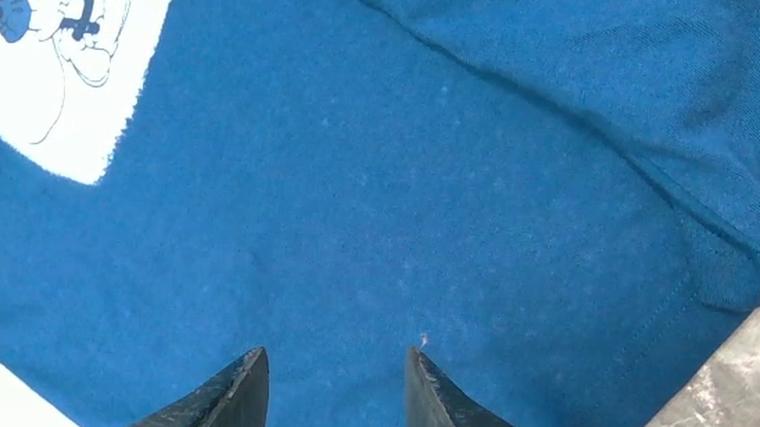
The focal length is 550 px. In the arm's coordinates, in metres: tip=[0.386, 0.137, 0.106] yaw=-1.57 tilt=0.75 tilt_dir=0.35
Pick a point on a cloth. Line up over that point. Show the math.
Cloth: at (513, 172)
Spot straight below the gripper: (406, 304)
Offset right in the picture ~ 0.041 m
Offset up in the picture ~ 0.054 m
Picture right, in the arm's axes = (cos(yaw), sin(yaw)) = (cos(-1.57), sin(-1.57)) = (0.001, -1.000)
Picture up, in the arm's axes = (-sin(yaw), cos(yaw)) = (1.000, 0.001)
Move = offset right * picture right + offset up * picture up = 0.041 * (0.001, -1.000) + 0.054 * (1.000, 0.001) = (0.054, -0.041) m
New position = tip + move = (0.386, 0.137) + (0.054, -0.041) = (0.440, 0.096) m
Length of the move = sqrt(0.054**2 + (-0.041)**2) = 0.068 m
Lined up before the move (within 0.02 m)? 0.068 >= 0.02, so no
